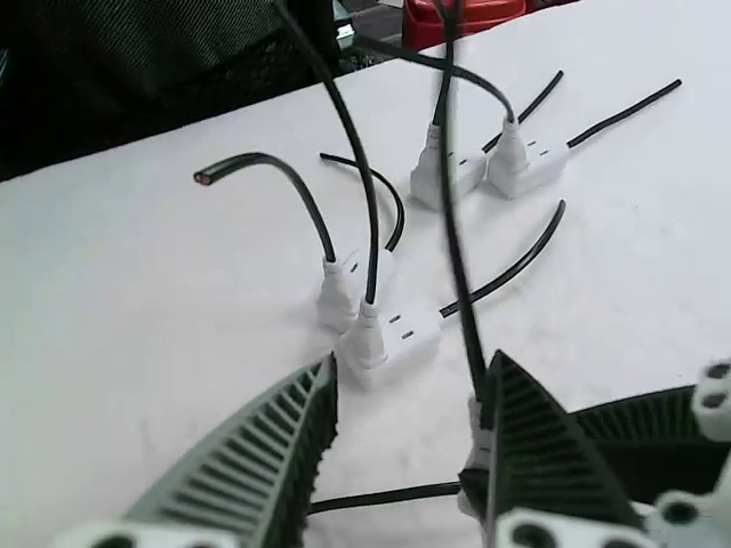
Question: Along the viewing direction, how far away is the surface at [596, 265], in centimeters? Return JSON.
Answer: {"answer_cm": 27.1}

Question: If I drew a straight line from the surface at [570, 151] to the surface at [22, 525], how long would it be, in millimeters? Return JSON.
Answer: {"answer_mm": 342}

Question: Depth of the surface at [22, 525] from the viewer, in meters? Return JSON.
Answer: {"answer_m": 0.225}

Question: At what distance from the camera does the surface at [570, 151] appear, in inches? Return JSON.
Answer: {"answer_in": 12.4}

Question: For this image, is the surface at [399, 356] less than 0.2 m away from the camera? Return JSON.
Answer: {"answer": false}

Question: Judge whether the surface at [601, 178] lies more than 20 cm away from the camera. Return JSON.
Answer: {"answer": true}

